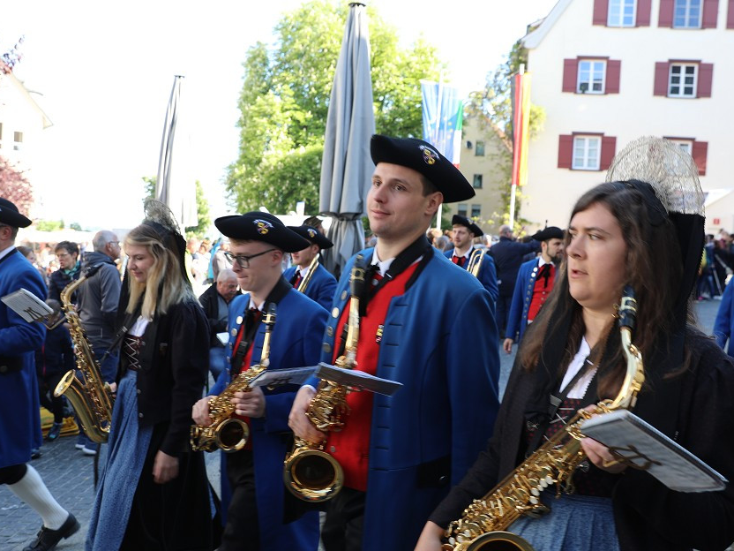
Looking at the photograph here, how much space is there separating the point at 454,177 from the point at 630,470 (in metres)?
1.53

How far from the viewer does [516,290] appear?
9944 millimetres

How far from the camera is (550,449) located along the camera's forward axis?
2147 millimetres

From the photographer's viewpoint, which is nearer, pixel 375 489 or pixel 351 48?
pixel 375 489

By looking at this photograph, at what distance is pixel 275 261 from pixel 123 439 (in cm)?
128

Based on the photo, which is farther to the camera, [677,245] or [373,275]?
[373,275]

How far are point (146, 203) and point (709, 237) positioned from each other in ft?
91.7

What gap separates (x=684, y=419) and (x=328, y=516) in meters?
1.63

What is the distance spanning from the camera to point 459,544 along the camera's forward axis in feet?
7.44

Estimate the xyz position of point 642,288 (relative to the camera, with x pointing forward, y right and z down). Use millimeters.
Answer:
(2171, 771, 36)

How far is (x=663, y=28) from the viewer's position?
33477mm

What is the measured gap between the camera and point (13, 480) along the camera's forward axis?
16.9 ft

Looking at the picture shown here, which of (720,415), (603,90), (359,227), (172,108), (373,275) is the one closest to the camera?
(720,415)

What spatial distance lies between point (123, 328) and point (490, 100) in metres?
33.6

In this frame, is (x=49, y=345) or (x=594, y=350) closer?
(x=594, y=350)

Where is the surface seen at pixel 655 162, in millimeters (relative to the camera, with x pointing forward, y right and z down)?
(2452, 908, -355)

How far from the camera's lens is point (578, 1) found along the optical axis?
112 feet

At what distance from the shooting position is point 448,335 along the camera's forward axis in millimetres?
2973

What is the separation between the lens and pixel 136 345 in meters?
4.32

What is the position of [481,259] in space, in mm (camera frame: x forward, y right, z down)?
(10426, 1523, -217)

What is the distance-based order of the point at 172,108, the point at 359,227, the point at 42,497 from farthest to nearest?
the point at 172,108, the point at 359,227, the point at 42,497

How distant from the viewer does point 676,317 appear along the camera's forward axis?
2.15 m

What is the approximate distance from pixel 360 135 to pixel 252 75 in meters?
31.7
